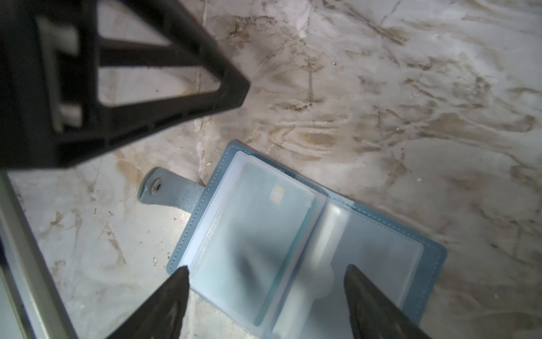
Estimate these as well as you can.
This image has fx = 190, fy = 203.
> How far is the card holder near (293, 234) from where the picture was taken?
roughly 12.7 cm
> How far is the spot at pixel (392, 131) from where the picture was taken?
roughly 13.9 cm
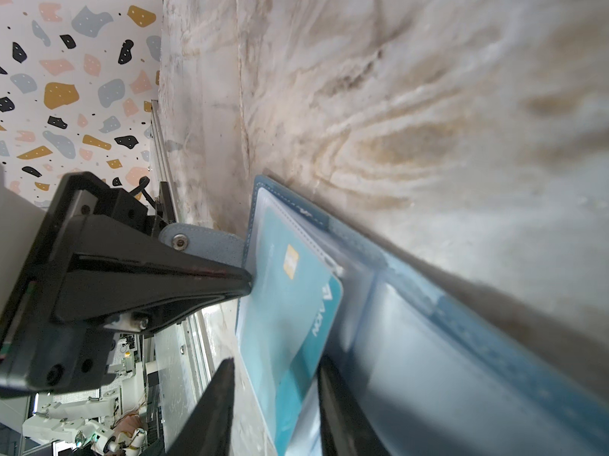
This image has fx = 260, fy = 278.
> How far is the spot at pixel (292, 192) from where the picture was taken?
roughly 11.1 cm
> How far is the teal credit card near (283, 315) from where the picture was taken?
roughly 10.4 cm
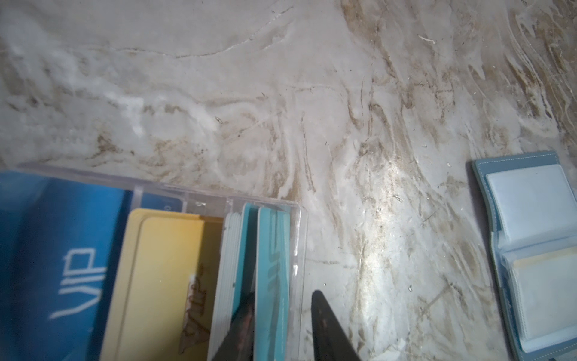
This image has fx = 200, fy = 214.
> How far is the blue VIP card near (47, 250) from where the picture was taken?
roughly 6.4 cm
> How far is the spot at pixel (507, 52) from where the picture was taken?
roughly 20.5 cm
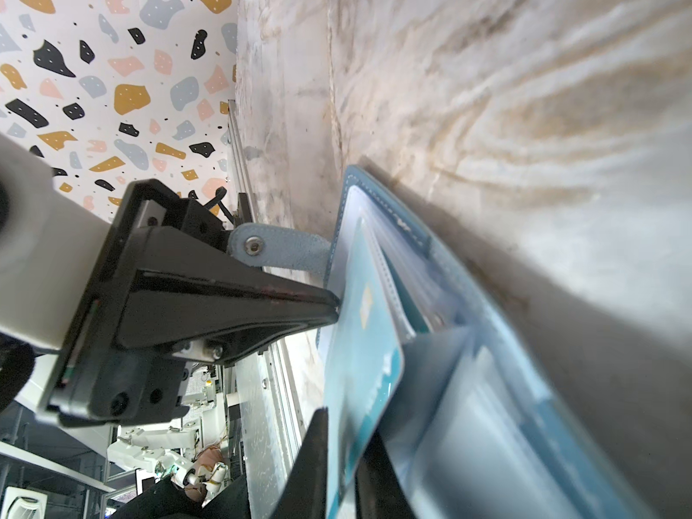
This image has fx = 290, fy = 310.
> How far is the spot at pixel (362, 295) from where the picture was taken?
roughly 9.0 cm
> How far is the spot at pixel (435, 412) from where the picture was taken?
roughly 7.7 cm
